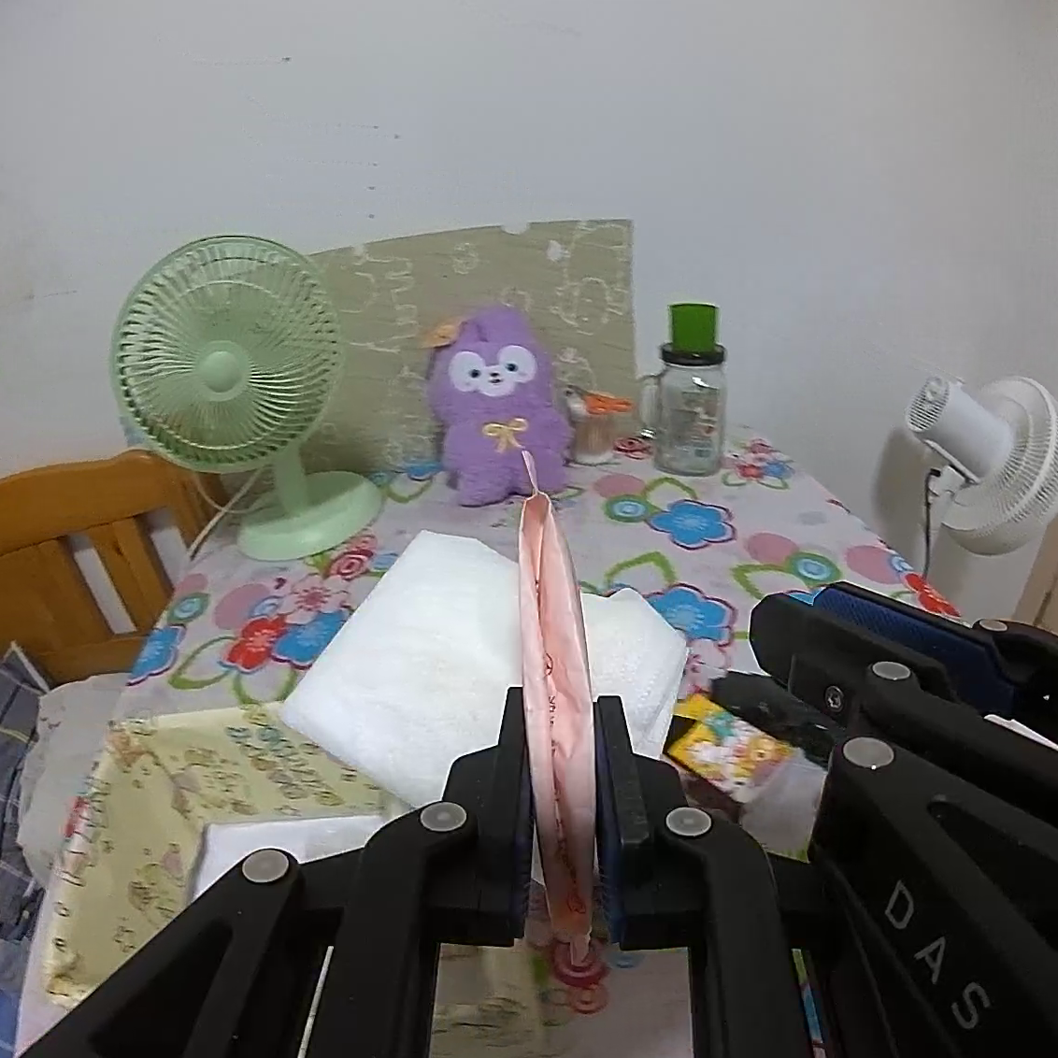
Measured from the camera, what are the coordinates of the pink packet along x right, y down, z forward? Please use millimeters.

(-1, 14, 103)

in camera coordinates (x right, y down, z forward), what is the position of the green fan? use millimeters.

(-264, -167, 385)

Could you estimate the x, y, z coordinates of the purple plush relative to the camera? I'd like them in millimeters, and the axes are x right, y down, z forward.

(-67, -167, 576)

